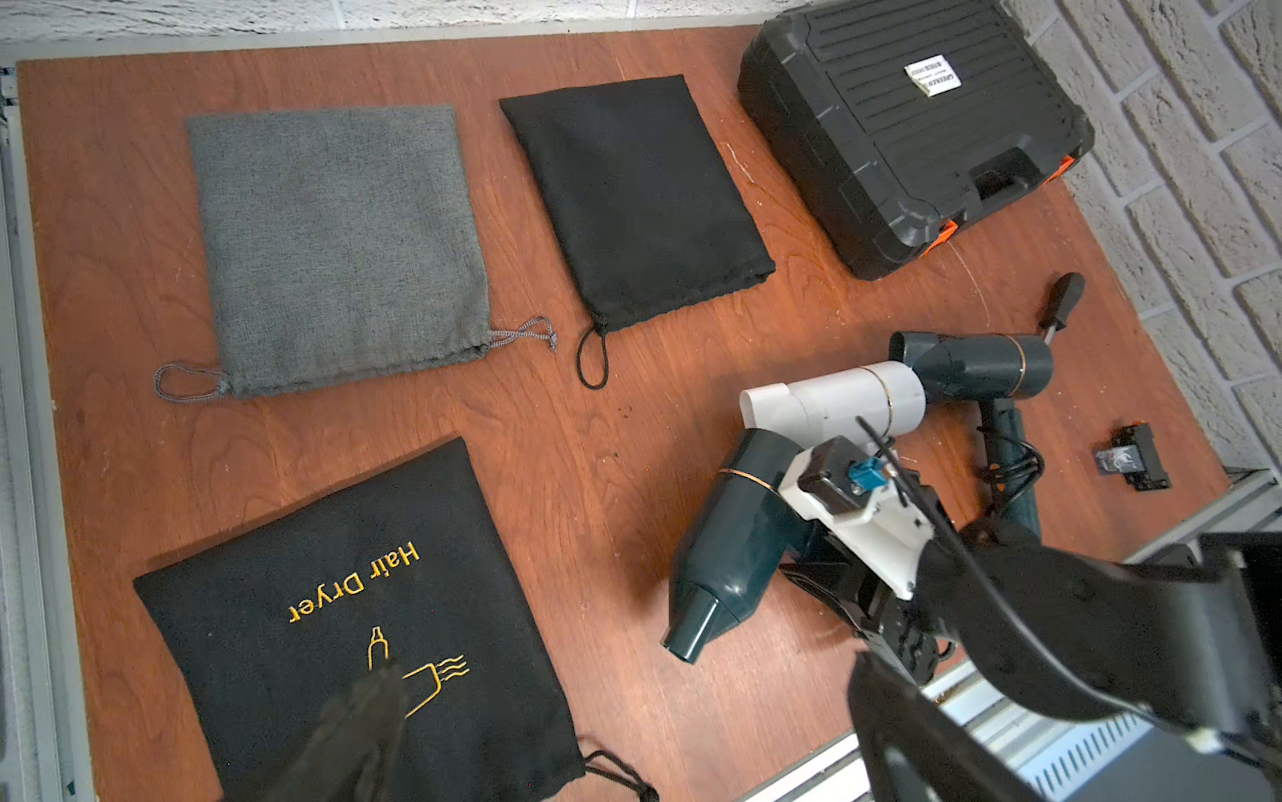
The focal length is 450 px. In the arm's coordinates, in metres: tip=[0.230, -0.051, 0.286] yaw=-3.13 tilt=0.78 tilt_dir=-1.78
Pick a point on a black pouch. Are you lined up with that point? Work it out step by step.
Black pouch: pixel (652, 221)
Where the gripper would land, going straight down: (556, 588)
Gap right in the picture: about 0.079 m
Gap up in the picture: about 0.314 m
Picture right, in the arm's axes = (cos(yaw), sin(yaw)) = (cos(-3.13), sin(-3.13)) = (-1.000, -0.012)
Picture up, in the arm's axes = (-sin(yaw), cos(yaw)) = (0.012, -1.000)
Move = gap right * picture right + gap up * picture up = 0.079 * (-1.000, -0.012) + 0.314 * (0.012, -1.000) = (-0.075, -0.315) m
Goal = tip + move = (0.230, -0.051) + (-0.075, -0.315) = (0.155, -0.366) m
Length of the move = sqrt((-0.075)^2 + (-0.315)^2) = 0.324 m
Lined up (within 0.02 m)? 0.324 >= 0.02, so no
